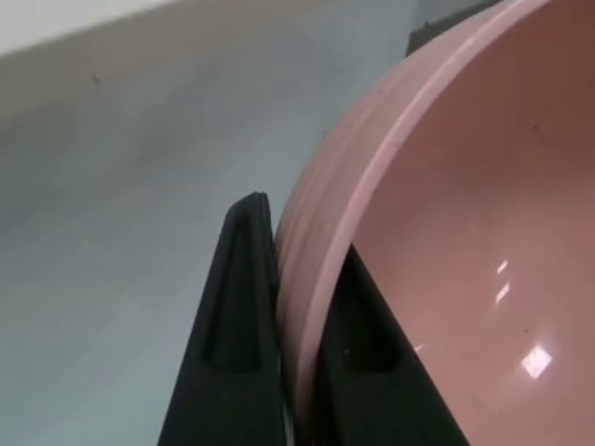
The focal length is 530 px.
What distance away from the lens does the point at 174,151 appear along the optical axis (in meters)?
0.206

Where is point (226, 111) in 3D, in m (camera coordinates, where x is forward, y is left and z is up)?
(0.215, 0.029, 0.045)

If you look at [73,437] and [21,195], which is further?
[73,437]

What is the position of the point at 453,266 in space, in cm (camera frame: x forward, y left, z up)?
(16.2, -4.6, -1.3)

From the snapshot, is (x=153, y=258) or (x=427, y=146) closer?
(x=427, y=146)

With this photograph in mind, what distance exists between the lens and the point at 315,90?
0.816ft

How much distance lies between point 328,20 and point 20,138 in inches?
5.26

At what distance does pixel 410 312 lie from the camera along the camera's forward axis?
15.7 centimetres

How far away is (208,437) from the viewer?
6.5cm

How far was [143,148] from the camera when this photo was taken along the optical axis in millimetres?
194

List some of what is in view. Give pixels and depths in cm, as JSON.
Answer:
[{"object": "bowl", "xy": [537, 257], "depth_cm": 16.8}]

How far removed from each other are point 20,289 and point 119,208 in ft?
0.156

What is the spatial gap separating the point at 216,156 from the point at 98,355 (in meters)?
0.113

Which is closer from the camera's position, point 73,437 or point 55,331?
point 55,331

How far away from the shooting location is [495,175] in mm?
157

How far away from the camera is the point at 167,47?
0.170 m

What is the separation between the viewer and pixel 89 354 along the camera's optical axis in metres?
0.243

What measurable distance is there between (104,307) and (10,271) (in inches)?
2.19
